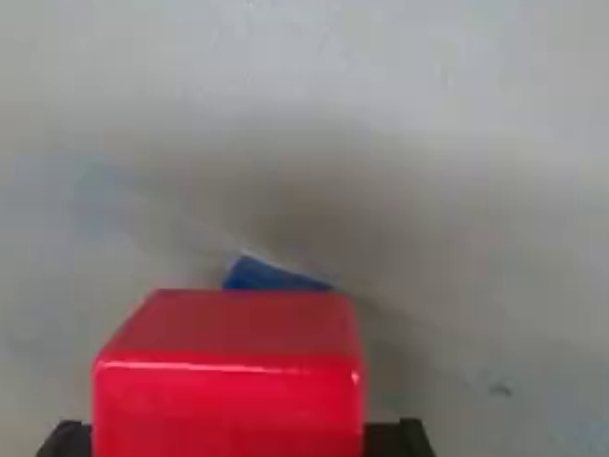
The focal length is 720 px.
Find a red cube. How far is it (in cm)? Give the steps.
Pixel: (226, 448)
Opposite edges: (91, 426), (363, 435)
Size in pixels = √((363 - 91)² + (435 - 426)²) = 272 px
True size ≈ 4.4 cm
Depth = focal length · true size / size in pixels = 720 · 4.4 / 272 = 11.6 cm
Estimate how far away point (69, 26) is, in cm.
22.1
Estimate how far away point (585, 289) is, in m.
0.225
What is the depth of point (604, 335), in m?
0.227
